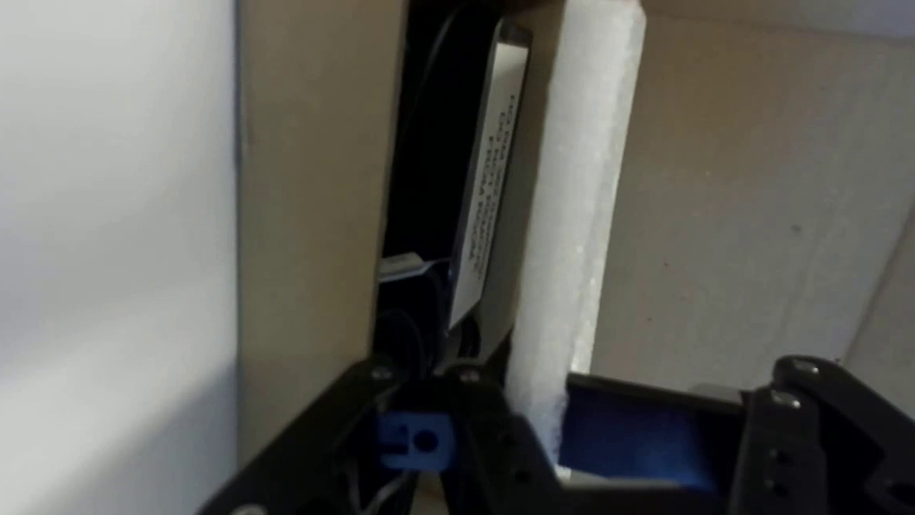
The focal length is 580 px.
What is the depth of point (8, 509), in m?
0.106
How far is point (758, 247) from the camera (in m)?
0.216
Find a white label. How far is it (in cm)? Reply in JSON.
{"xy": [508, 54], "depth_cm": 19.2}
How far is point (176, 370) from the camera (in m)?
0.139
